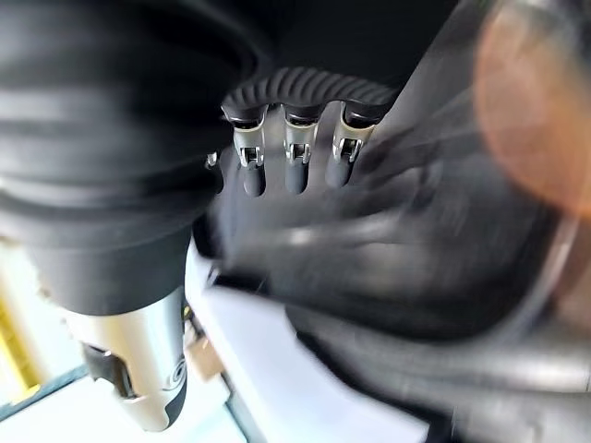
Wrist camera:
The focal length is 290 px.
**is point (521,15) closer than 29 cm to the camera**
yes

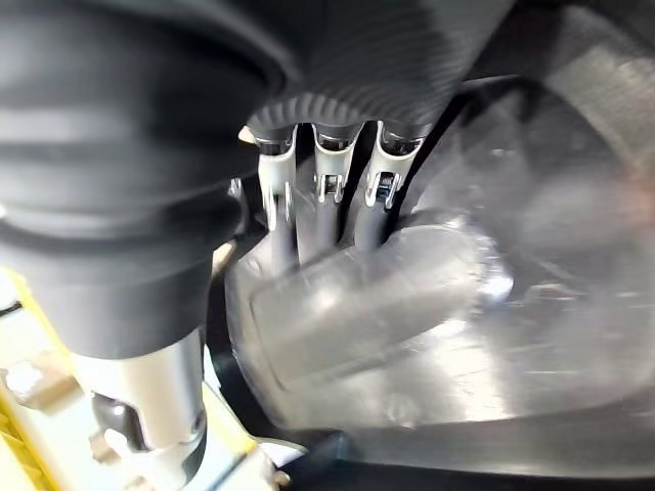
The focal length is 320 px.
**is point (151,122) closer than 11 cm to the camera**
yes

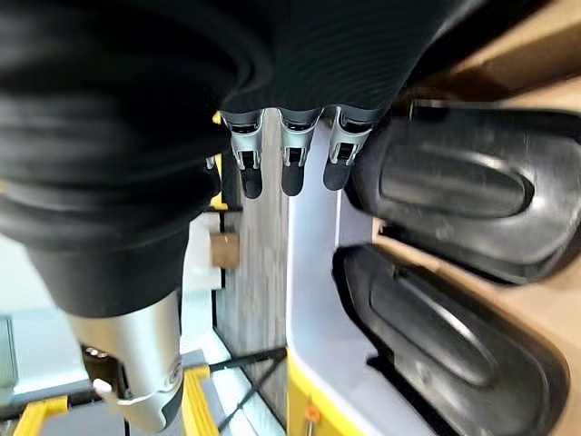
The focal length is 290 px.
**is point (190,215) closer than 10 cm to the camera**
yes

